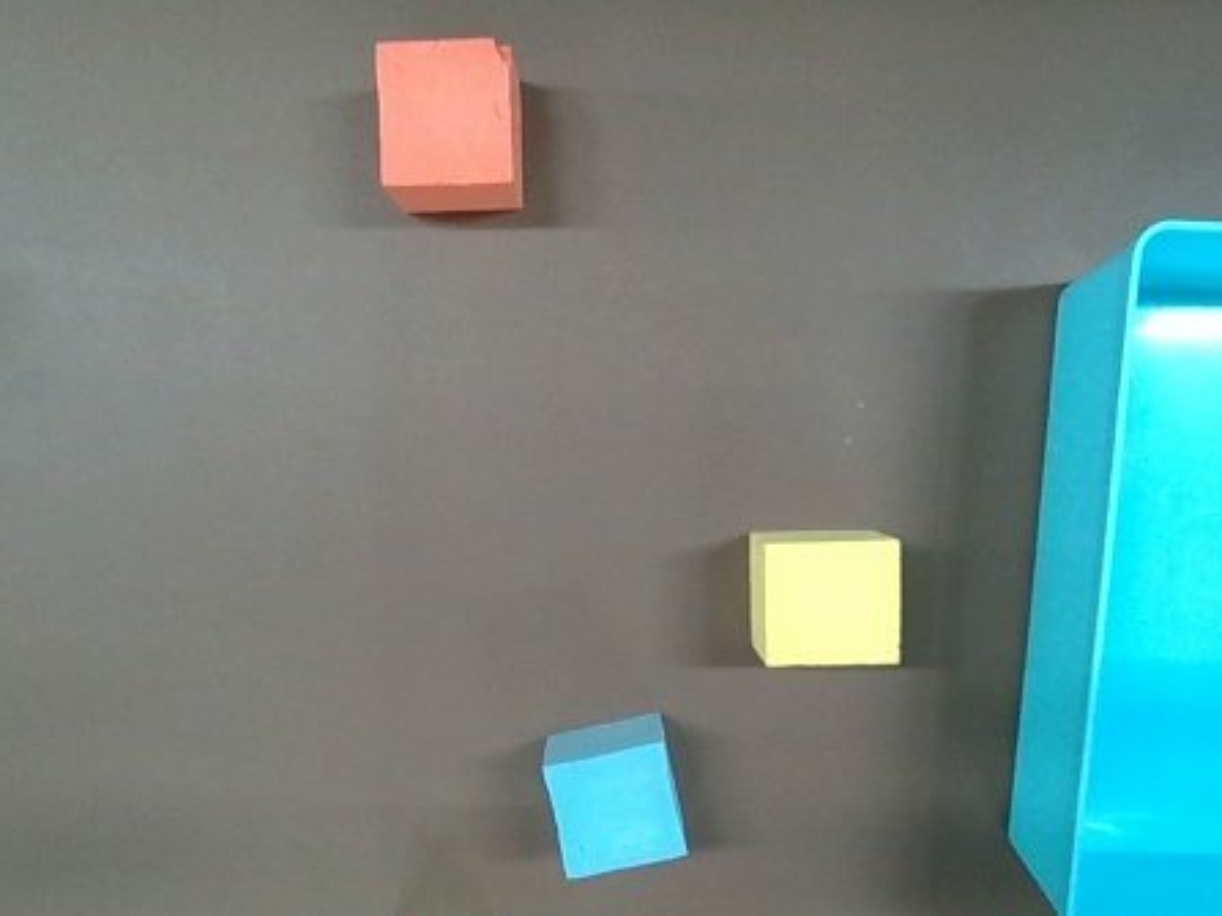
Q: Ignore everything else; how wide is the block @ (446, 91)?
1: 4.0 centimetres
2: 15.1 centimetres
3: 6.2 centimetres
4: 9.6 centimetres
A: 3: 6.2 centimetres
